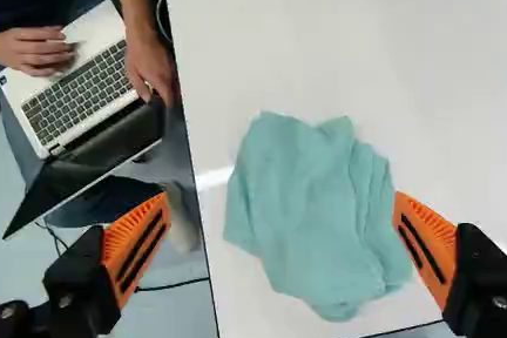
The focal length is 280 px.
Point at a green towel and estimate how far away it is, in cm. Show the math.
Location: (317, 215)
Opposite edges: (245, 136), (395, 290)
Size in the image = √((395 − 245)² + (290 − 136)²) = 215 px
Actual size ≈ 22.2 cm
Distance = focal length × actual size ÷ size in the image = 280 × 22.2 ÷ 215 = 28.9 cm
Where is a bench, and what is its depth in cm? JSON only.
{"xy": [452, 56], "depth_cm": 33.9}
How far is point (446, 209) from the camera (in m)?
0.30
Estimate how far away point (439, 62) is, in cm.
34.0
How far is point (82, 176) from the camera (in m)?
0.47
